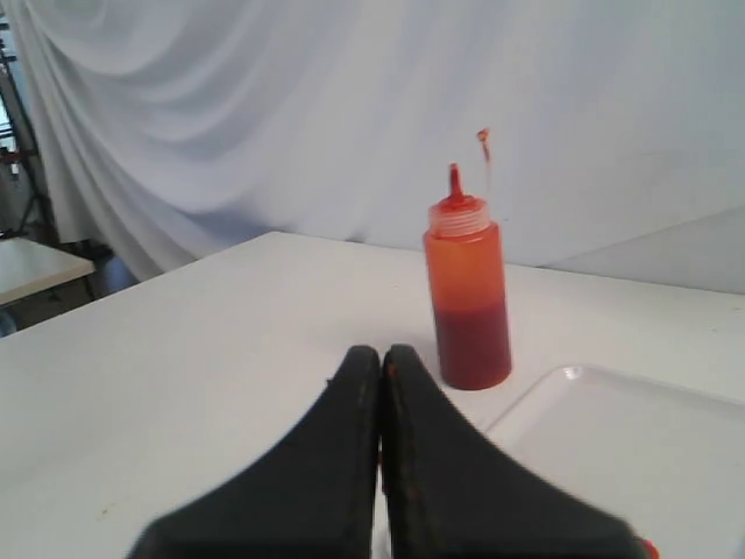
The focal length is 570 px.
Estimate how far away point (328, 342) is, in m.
0.67
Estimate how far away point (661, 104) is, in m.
0.58
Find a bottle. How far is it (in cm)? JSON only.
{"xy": [468, 297], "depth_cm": 49.4}
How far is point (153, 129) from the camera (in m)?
1.21
